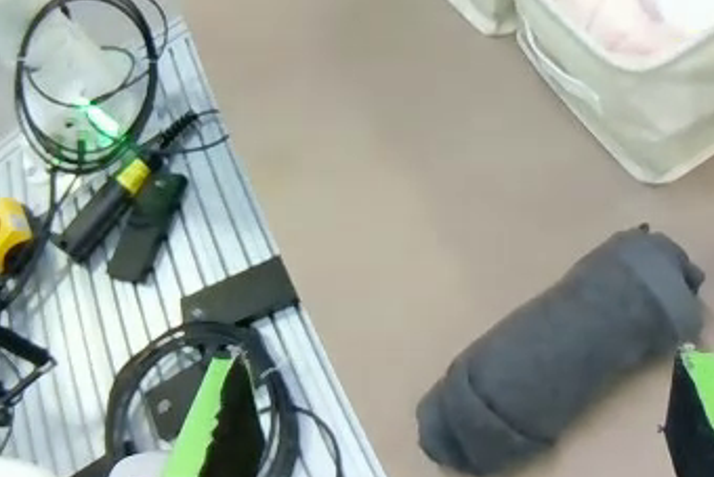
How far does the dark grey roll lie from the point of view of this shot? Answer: about 46.2 cm
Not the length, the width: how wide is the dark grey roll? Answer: about 7.7 cm
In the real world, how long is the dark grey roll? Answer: about 21.2 cm
